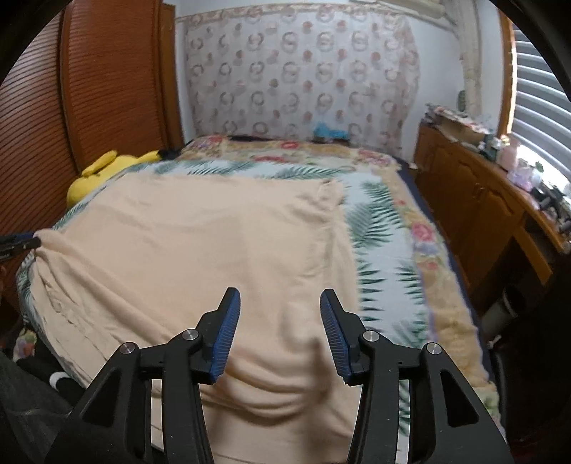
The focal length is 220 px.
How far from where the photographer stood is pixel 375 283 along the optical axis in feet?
0.686

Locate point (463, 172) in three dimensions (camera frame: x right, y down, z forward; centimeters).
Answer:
(119.0, -41.5, 101.5)

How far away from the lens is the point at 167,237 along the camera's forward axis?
26.1 centimetres

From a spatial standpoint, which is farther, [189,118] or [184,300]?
[189,118]

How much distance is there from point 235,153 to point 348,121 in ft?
3.897

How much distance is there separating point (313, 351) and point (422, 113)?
232.5 cm

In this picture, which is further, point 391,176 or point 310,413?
point 391,176

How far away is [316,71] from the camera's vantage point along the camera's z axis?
1558mm

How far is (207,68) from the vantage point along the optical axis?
64.47 inches

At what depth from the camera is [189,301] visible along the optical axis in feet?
0.621

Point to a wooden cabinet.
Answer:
(475, 218)

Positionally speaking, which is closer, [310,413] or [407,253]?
[310,413]

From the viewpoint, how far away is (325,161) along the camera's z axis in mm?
1177

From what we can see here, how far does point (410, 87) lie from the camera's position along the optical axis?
1404 millimetres

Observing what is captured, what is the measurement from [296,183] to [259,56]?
6.518ft

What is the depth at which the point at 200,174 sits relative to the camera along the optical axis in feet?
1.358

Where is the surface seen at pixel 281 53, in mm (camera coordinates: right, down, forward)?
(13, -1672, 1485)

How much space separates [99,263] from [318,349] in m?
0.284
